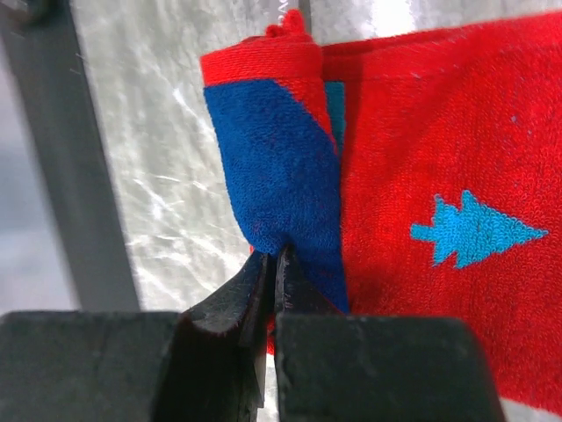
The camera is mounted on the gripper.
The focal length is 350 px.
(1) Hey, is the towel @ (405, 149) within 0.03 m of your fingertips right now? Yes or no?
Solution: no
